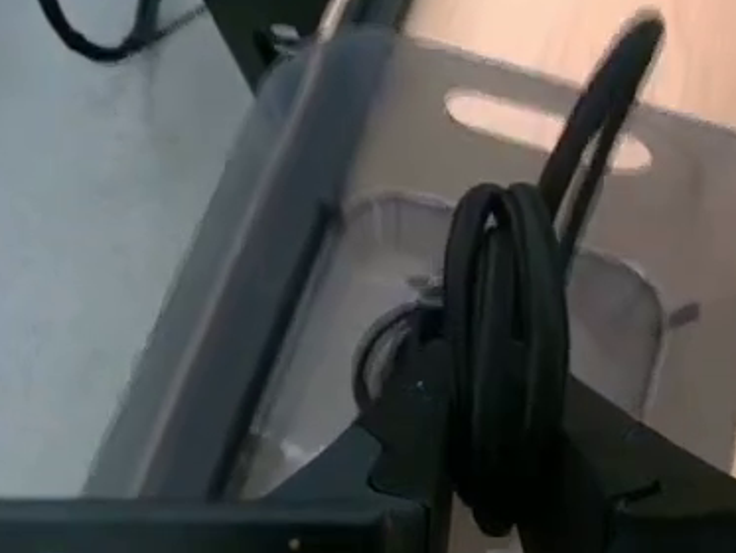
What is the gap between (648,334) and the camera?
193mm

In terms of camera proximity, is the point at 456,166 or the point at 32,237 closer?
the point at 456,166

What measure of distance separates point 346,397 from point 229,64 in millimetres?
1161

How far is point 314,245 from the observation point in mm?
200

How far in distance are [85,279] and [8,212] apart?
0.205m

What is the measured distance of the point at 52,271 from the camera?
1174 mm

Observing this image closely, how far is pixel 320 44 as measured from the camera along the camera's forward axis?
0.146 meters

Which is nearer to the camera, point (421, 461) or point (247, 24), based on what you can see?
point (421, 461)

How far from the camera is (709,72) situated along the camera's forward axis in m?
0.220

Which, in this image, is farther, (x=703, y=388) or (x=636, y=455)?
(x=703, y=388)

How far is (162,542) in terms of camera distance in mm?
35

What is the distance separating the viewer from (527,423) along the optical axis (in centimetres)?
7.8

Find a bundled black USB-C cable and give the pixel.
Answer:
(504, 303)

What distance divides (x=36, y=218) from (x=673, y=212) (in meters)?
1.243

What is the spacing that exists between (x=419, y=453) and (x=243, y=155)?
0.102 m

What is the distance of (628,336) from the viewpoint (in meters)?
0.193

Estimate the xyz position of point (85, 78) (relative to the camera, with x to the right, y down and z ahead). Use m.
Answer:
(-0.536, -0.379, 1.256)

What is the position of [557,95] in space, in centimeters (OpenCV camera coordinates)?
(4.5, -4.3, 14.9)
